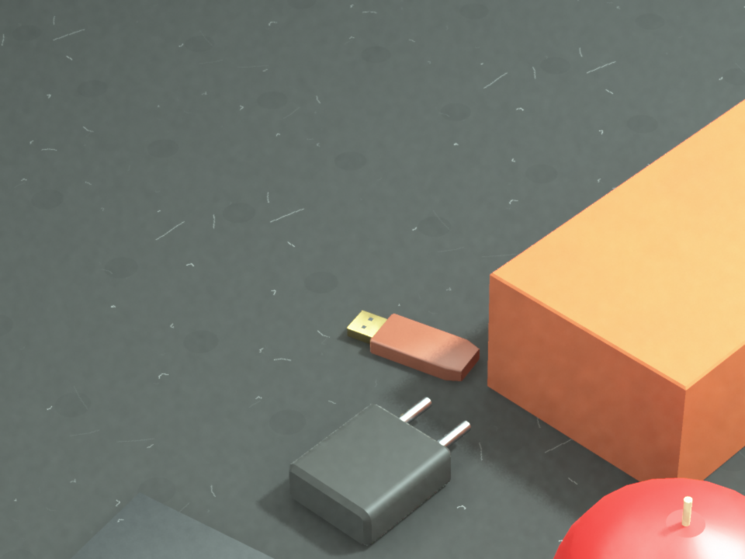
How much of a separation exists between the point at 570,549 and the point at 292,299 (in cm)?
22.5

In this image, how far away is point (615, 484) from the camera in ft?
2.61

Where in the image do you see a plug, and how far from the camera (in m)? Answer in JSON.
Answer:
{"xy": [373, 471], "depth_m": 0.777}

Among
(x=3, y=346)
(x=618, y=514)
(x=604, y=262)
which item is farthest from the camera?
(x=3, y=346)

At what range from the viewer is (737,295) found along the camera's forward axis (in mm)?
788

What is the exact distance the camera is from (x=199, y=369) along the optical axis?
2.777 ft

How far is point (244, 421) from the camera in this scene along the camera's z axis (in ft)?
2.70

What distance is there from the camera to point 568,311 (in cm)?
78.3

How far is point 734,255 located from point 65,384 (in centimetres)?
25.5

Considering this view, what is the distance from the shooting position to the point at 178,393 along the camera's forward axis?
0.84m

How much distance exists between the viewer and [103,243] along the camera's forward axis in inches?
35.70

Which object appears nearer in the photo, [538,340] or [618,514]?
[618,514]

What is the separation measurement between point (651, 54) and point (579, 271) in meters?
0.23

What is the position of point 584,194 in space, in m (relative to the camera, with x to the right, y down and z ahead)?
(0.089, -0.035, 0.926)

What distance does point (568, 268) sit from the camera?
0.80 metres

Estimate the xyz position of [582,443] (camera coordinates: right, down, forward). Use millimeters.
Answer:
(77, 60, 809)

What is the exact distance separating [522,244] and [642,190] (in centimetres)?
7.9
